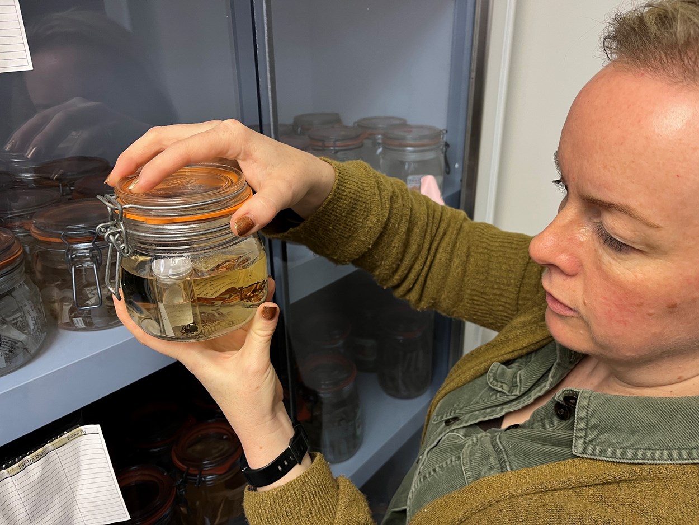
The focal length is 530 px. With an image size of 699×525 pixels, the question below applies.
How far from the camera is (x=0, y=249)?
1.91 feet

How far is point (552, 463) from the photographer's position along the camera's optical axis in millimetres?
594

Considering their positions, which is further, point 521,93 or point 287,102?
point 521,93

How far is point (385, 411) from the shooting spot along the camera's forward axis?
1.41 meters

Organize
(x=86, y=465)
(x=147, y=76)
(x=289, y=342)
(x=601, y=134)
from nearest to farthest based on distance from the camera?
(x=601, y=134)
(x=86, y=465)
(x=147, y=76)
(x=289, y=342)

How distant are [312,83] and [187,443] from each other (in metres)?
0.74

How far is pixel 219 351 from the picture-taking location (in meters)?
0.61

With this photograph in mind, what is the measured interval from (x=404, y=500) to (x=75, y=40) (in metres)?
0.78

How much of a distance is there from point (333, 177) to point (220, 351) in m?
0.28

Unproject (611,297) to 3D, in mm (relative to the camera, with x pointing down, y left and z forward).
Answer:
(35, -261, 533)

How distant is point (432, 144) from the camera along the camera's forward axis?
1.24 meters

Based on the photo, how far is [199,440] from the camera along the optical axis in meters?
0.90

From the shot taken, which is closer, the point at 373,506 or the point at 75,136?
the point at 75,136

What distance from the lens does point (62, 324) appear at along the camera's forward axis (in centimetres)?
67

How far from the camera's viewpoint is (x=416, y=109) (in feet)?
4.34

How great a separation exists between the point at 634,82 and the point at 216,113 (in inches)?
24.5

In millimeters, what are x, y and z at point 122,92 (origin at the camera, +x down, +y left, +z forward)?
(-247, 329, 777)

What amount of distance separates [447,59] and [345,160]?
1.19ft

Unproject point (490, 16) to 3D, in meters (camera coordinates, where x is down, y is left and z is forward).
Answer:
(-0.54, -0.31, 1.17)

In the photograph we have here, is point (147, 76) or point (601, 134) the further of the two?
point (147, 76)

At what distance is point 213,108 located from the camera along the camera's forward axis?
873 millimetres

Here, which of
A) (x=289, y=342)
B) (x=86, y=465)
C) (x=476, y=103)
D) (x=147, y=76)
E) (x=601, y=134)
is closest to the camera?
(x=601, y=134)

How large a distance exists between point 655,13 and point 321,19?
0.71 metres
